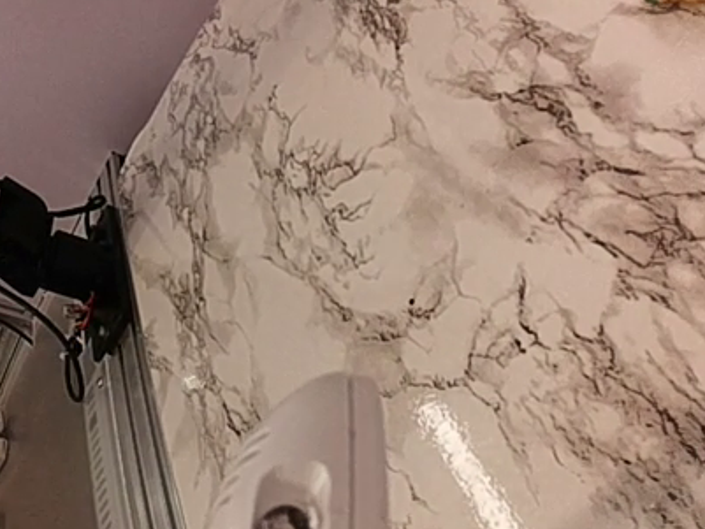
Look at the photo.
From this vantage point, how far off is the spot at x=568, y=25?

Approximately 241 mm.

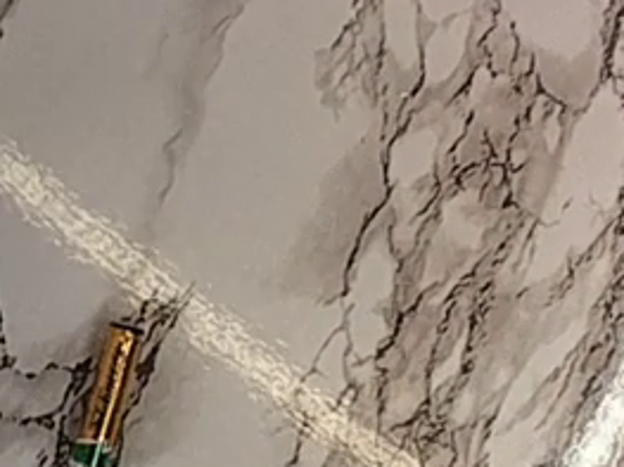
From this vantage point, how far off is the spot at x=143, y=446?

Approximately 228 mm.

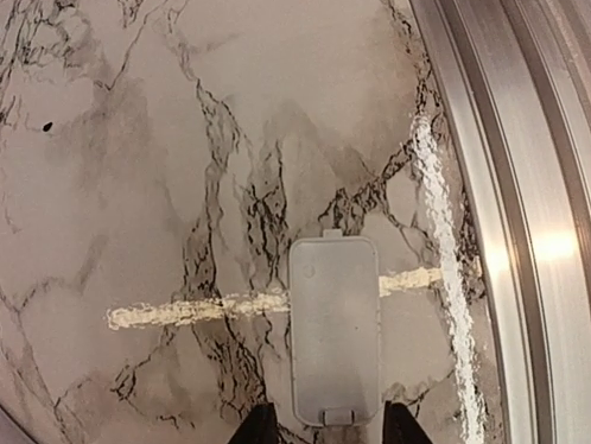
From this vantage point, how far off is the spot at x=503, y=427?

Approximately 111 mm.

